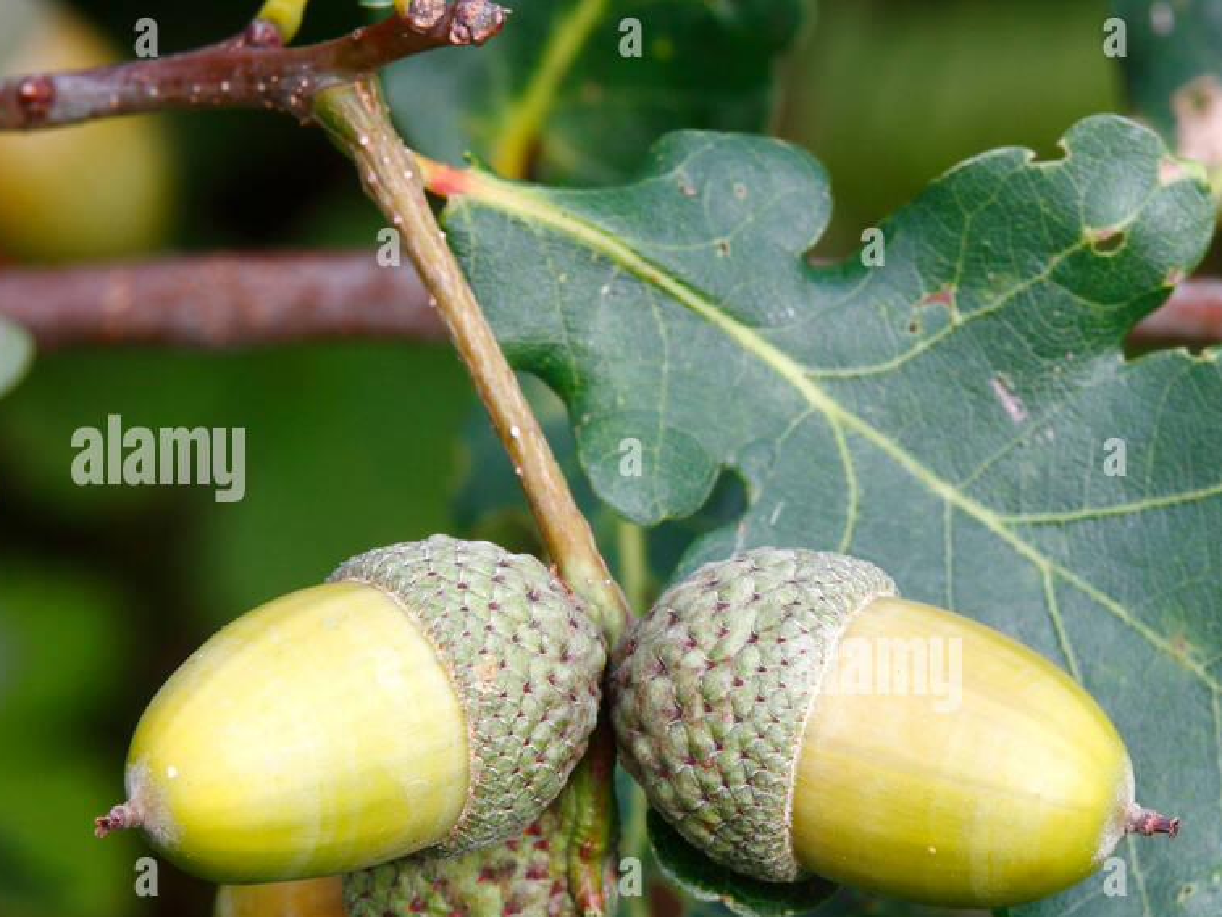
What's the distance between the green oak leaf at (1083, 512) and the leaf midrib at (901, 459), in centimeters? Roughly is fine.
My estimate is 1 centimeter.

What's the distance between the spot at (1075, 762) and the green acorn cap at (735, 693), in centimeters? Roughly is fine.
My estimate is 2 centimeters.

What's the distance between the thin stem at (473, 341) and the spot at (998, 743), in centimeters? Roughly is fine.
My estimate is 4 centimeters.

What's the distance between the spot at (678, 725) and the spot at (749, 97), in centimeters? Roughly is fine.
My estimate is 7 centimeters.

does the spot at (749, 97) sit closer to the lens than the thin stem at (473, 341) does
No

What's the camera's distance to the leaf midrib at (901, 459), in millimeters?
It's 159 millimeters away.

